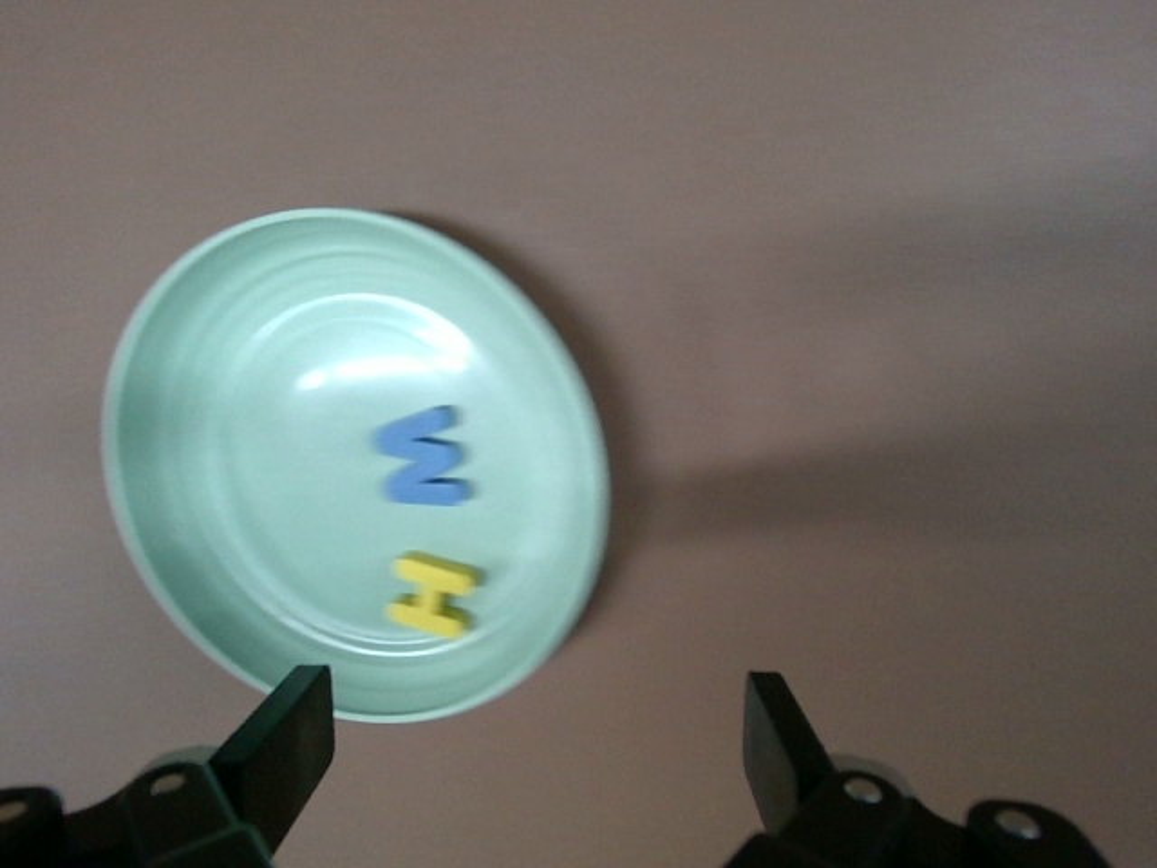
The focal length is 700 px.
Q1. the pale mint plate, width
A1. Probably around 199 mm.

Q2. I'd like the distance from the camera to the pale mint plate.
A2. Maybe 278 mm.

